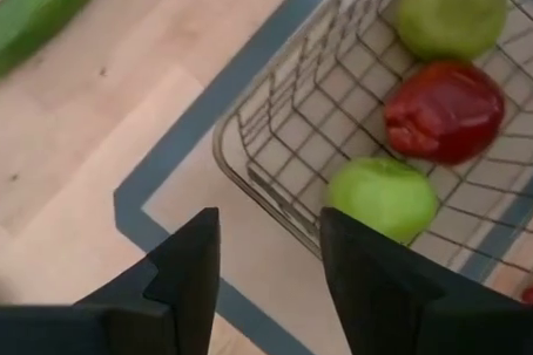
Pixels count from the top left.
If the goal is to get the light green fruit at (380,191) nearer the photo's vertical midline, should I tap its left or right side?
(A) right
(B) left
A
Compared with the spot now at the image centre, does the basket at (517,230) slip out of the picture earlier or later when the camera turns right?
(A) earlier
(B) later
B
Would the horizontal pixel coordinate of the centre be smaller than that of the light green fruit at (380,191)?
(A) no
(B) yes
B
